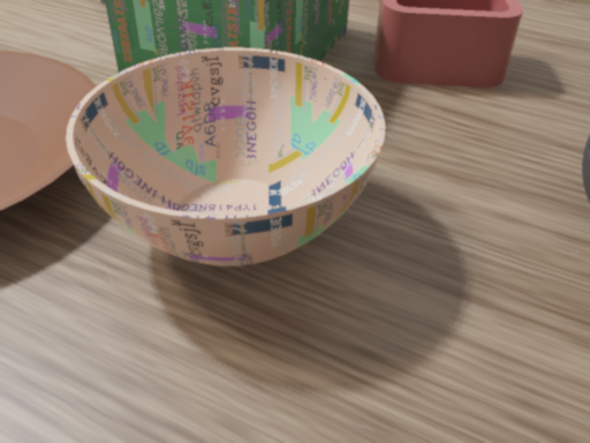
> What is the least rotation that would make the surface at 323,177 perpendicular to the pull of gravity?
Approximately 50 deg.
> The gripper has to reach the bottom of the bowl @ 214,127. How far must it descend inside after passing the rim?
Approximately 0.052 meters.
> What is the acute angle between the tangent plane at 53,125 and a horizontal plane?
Approximately 27 deg.
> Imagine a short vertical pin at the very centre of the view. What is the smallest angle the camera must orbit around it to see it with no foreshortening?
Approximately 41 deg.
